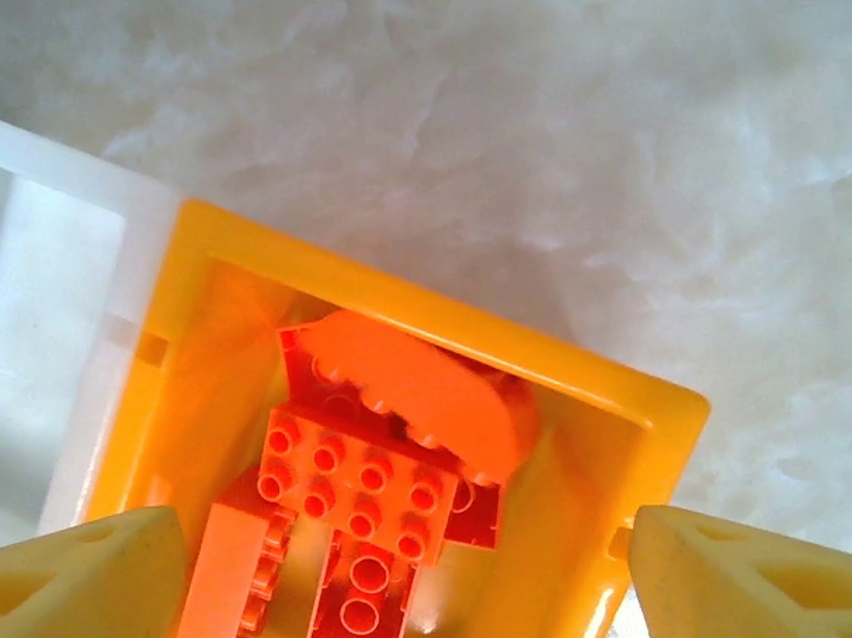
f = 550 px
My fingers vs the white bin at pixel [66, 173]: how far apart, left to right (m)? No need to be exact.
left by 0.08 m
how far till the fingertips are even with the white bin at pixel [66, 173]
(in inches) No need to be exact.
2 in
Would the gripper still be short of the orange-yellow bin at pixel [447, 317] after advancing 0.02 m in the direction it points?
yes
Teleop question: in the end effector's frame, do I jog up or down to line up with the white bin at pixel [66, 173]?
up
